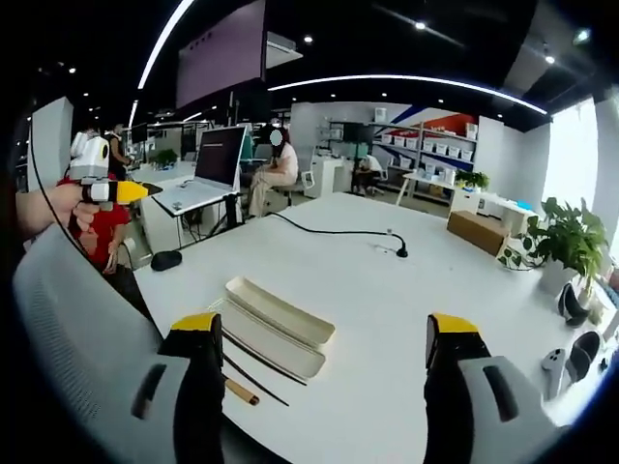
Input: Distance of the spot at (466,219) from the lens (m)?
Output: about 0.725 m
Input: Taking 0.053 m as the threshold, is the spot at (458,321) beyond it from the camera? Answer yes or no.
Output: yes
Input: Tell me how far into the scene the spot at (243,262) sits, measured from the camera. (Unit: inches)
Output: about 20.0 in
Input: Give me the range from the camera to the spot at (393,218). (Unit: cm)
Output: about 91.5 cm
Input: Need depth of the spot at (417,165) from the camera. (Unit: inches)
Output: about 183.1 in
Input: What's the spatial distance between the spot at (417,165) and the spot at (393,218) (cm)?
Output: about 457.1 cm
